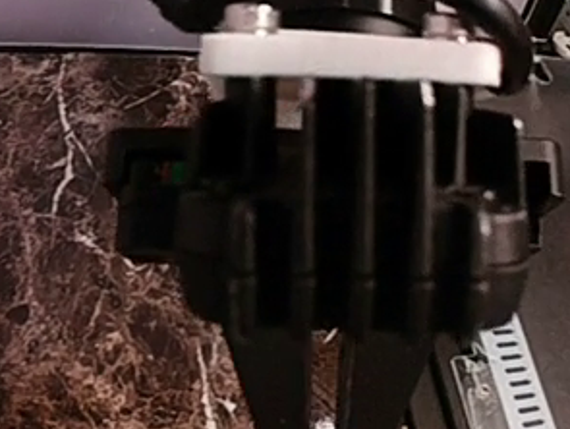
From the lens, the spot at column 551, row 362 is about 47.1 centimeters away.
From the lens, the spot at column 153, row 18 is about 65.6 centimeters away.
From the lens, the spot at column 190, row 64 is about 62.4 centimeters away.
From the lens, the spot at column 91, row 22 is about 64.7 centimeters away.
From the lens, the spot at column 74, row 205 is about 48.9 centimeters away.
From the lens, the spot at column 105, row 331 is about 42.6 centimeters away.
